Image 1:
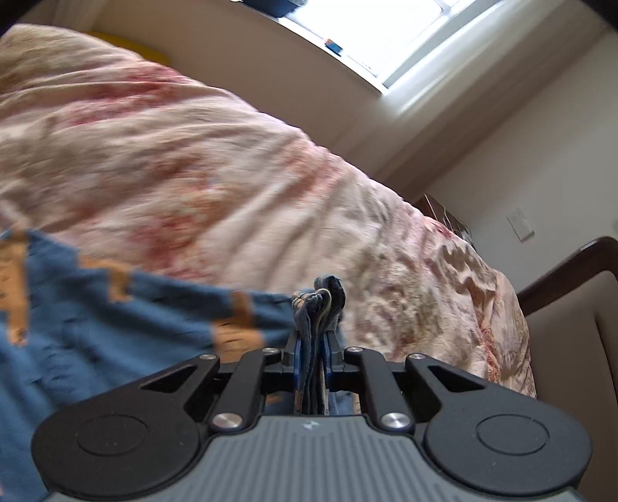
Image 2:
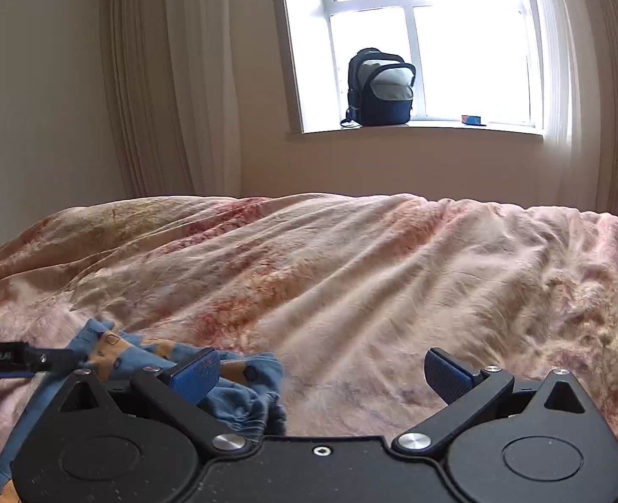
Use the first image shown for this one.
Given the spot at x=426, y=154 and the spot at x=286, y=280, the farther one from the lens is the spot at x=426, y=154.
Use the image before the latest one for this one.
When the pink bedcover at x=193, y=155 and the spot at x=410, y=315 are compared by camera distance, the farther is the spot at x=410, y=315.
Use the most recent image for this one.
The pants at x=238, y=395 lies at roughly 6.2 inches from the camera.
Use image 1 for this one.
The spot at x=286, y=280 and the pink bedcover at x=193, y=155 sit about 6.4 inches from each other.
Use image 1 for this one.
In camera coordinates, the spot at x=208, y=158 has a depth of 10.7 inches.
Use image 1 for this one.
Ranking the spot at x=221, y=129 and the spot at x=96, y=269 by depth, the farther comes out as the spot at x=221, y=129.
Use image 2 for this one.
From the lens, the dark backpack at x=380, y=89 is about 56.0 inches away.
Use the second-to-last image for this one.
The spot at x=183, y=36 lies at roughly 38.2 inches from the camera.
